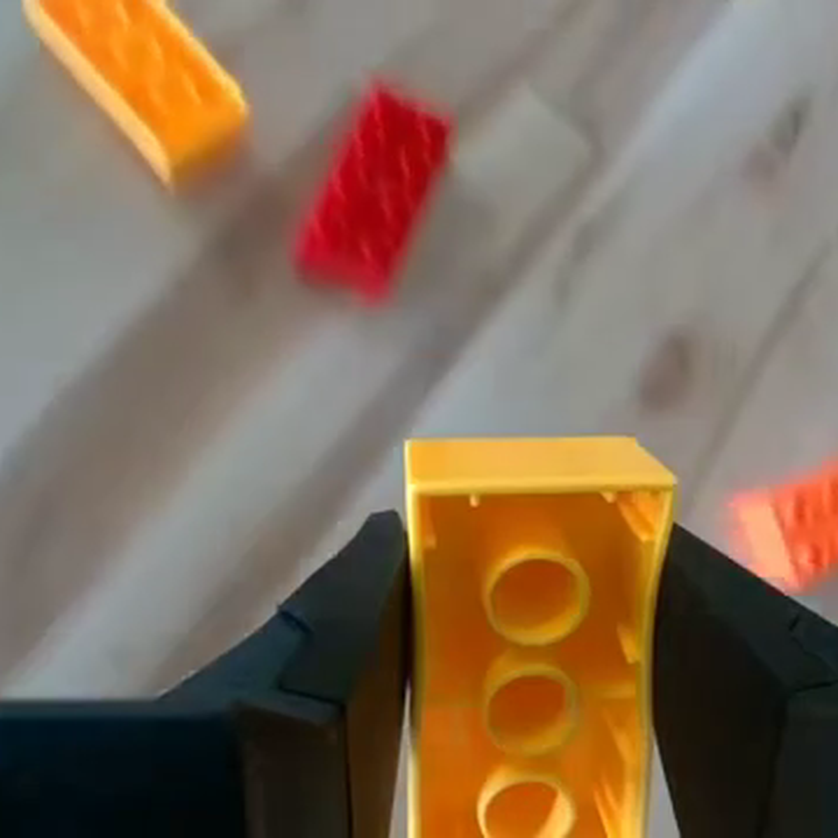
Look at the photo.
In this picture, the red block seen at x=394, y=152 is positioned, with respect to the yellow-orange block seen at x=538, y=513, to the left.
The horizontal direction the orange-red block seen at x=813, y=522 must move in the image to reach the yellow-orange block seen at x=538, y=513 is left.
Judged by distance to the camera, the orange-red block seen at x=813, y=522 versus the yellow-orange block seen at x=538, y=513 is farther.
The answer for where the yellow-orange block seen at x=538, y=513 is vertically in the image relative to the red block seen at x=394, y=152 is down.
the depth move for the red block seen at x=394, y=152 to reach the yellow-orange block seen at x=538, y=513, relative to the camera, is closer
The orange-red block seen at x=813, y=522 is the target; the vertical direction the red block seen at x=394, y=152 needs to travel in the image is down.
